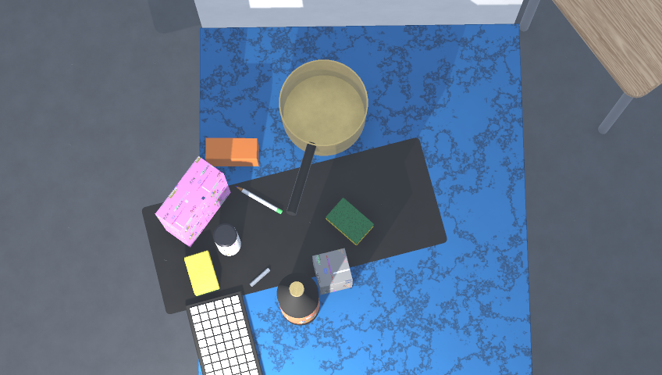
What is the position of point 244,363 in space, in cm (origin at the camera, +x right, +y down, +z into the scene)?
(-19.2, 39.2, 333.3)

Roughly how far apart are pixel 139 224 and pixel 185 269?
918mm

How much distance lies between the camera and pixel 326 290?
3322 mm

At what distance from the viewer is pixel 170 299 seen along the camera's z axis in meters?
3.378

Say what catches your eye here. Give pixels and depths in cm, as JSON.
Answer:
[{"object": "box", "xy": [332, 271], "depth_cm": 326.1}, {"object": "can", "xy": [226, 239], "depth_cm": 326.9}]

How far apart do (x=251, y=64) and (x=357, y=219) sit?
1.466 feet

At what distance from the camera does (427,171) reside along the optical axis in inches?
135.15

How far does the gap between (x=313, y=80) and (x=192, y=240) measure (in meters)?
0.467

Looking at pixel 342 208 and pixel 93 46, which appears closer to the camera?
pixel 342 208

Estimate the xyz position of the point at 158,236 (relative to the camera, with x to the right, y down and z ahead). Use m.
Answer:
(-0.392, 0.111, 3.406)

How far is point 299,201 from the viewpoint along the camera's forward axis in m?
3.285

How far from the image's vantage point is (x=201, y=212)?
128.69 inches

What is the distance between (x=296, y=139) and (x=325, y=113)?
13.1 cm

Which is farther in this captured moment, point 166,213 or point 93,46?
point 93,46

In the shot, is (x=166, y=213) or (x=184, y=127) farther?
(x=184, y=127)

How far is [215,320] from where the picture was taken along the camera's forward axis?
10.997 ft

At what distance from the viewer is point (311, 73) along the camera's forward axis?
135.46 inches

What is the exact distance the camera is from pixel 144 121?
14.233ft
